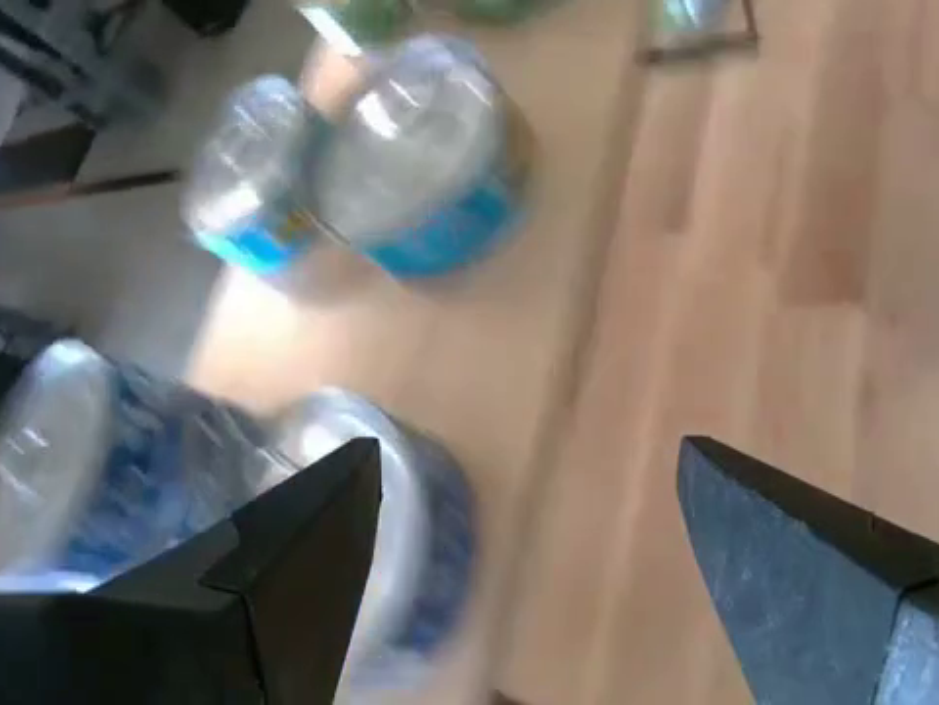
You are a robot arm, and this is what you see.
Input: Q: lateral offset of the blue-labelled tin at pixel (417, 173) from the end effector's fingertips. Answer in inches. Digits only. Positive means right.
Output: -1.3
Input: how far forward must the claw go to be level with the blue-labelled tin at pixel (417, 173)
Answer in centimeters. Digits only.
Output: 13.0
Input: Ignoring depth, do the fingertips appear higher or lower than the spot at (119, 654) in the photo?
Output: higher
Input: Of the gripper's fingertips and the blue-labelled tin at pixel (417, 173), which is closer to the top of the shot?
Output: the blue-labelled tin at pixel (417, 173)
